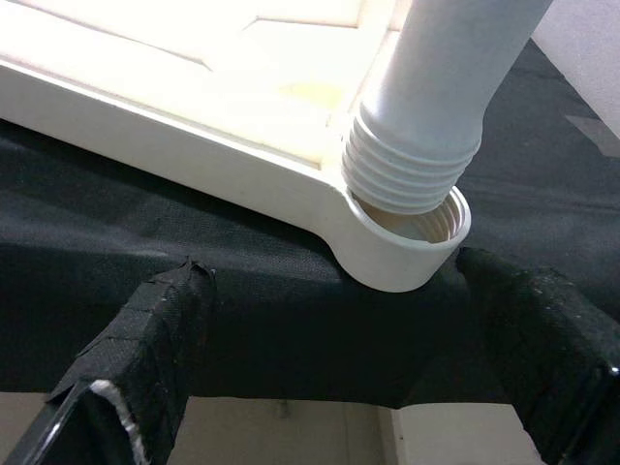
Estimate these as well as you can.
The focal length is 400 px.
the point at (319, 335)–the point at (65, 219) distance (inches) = 5.1
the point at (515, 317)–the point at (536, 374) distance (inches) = 0.5
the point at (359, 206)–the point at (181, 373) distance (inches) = 4.2
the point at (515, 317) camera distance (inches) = 3.2
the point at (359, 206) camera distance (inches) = 6.6
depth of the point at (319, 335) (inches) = 7.6
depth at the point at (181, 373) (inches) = 3.1
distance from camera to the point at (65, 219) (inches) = 7.0
